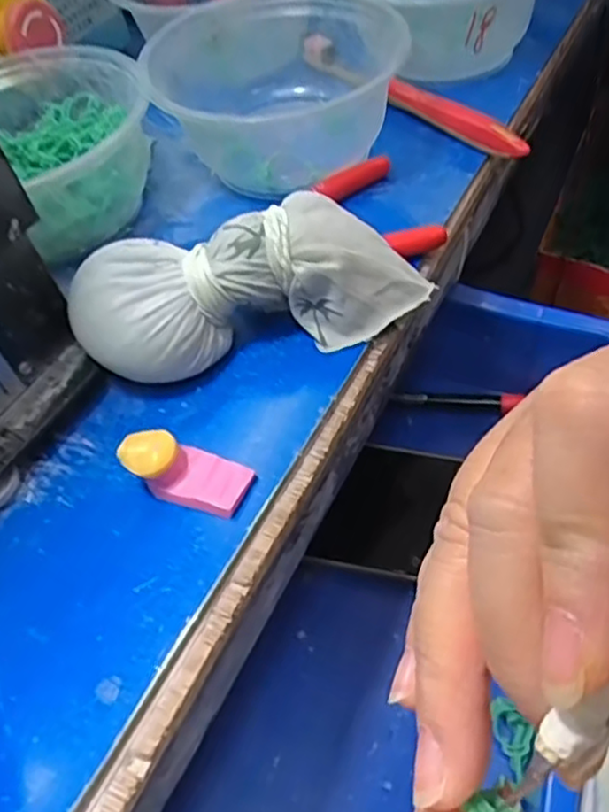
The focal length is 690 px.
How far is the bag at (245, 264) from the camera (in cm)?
29.0
